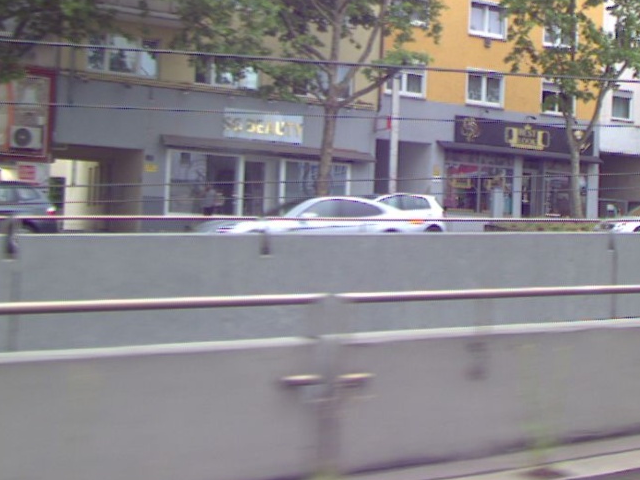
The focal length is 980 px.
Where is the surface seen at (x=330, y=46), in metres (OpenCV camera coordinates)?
(0.36, -5.79, 30.47)

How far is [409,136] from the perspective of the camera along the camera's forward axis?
39808 millimetres

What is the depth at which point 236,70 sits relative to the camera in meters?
29.6

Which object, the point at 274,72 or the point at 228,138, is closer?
the point at 274,72

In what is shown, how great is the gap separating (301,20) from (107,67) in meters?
6.64

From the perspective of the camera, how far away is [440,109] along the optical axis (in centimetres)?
3867

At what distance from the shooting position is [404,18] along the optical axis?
31985mm

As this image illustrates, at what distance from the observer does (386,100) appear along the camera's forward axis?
3771 cm

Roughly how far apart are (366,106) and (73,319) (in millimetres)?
25575

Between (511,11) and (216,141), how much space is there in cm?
1128

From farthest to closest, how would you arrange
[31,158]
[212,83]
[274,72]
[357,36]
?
[357,36] > [212,83] > [31,158] > [274,72]

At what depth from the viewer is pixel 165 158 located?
3430 centimetres

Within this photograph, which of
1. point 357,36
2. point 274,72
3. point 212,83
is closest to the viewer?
point 274,72

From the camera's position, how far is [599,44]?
33.7 metres

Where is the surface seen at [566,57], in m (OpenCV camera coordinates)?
(8.69, -6.18, 33.83)

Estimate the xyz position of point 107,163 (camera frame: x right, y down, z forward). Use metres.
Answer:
(-8.17, -2.89, 38.79)

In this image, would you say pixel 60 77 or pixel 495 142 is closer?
pixel 60 77

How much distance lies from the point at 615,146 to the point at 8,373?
37481mm

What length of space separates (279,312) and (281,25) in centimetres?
2068

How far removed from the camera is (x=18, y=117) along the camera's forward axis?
32079mm

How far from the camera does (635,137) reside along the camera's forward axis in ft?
141

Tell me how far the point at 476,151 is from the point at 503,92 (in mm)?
2729
